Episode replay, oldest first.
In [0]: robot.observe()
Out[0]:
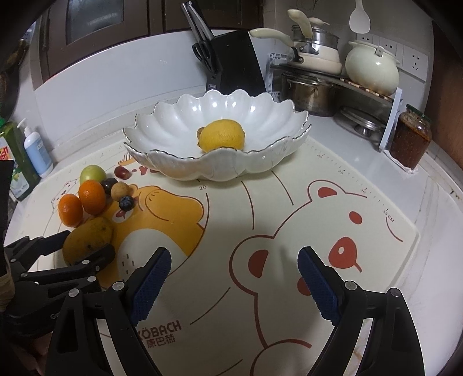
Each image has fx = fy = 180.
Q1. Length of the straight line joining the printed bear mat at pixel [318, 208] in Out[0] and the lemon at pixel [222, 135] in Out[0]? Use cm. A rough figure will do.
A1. about 15 cm

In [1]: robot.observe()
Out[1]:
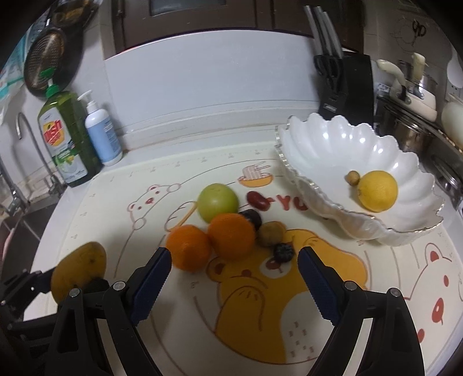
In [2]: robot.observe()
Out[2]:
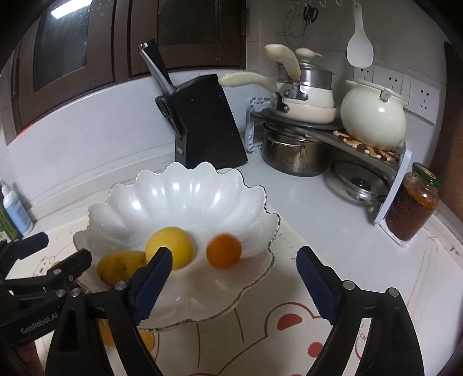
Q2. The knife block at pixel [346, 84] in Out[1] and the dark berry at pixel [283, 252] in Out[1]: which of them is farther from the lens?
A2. the knife block

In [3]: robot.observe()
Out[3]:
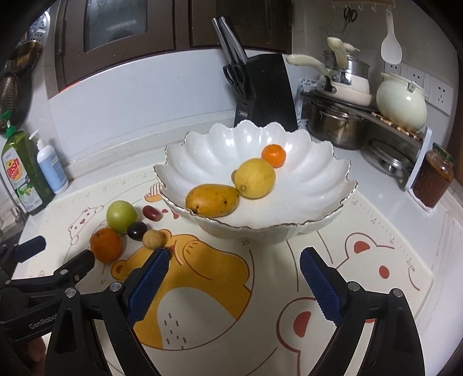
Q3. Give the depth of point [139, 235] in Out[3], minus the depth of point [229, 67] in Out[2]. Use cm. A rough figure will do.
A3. -25 cm

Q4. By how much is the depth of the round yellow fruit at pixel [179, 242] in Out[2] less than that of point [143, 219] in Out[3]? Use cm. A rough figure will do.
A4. 4 cm

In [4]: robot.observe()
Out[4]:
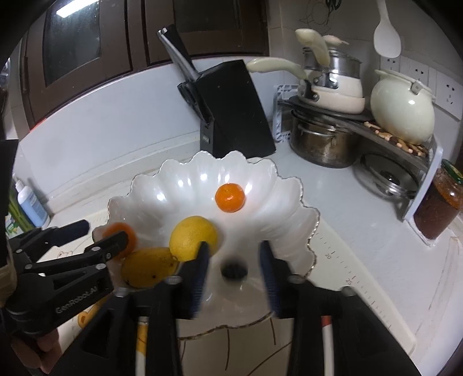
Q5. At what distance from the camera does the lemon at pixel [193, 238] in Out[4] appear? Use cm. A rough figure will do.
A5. about 19 cm

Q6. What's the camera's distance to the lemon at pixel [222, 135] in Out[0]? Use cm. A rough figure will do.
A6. about 22 cm

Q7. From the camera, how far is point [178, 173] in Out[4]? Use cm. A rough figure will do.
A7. about 30 cm

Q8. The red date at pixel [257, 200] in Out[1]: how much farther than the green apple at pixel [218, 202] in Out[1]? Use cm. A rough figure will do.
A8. about 3 cm

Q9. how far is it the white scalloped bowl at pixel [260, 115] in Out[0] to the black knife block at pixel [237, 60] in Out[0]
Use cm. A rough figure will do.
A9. about 18 cm

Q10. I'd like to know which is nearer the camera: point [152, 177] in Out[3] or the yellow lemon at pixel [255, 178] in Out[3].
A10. the yellow lemon at pixel [255, 178] in Out[3]

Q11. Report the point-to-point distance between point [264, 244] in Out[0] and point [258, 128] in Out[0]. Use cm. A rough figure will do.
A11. about 24 cm

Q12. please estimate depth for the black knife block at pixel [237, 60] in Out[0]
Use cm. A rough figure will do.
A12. about 34 cm

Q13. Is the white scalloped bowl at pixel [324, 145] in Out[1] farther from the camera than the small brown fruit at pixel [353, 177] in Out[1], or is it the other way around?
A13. the white scalloped bowl

